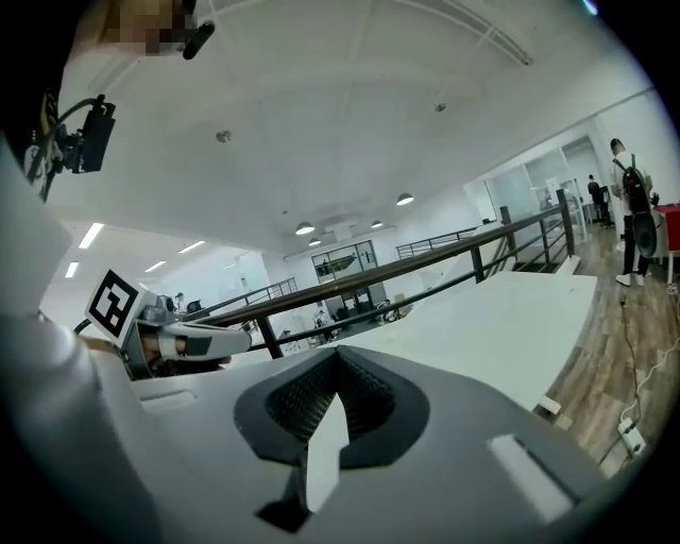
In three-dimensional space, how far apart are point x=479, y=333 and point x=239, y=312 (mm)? about 1104 mm
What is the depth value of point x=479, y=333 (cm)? about 42.1 cm
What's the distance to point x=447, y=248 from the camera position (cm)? about 88.3 cm
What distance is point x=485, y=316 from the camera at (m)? about 0.490 m
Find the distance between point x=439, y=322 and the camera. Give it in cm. about 59.6 cm
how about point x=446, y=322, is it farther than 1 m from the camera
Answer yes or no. no
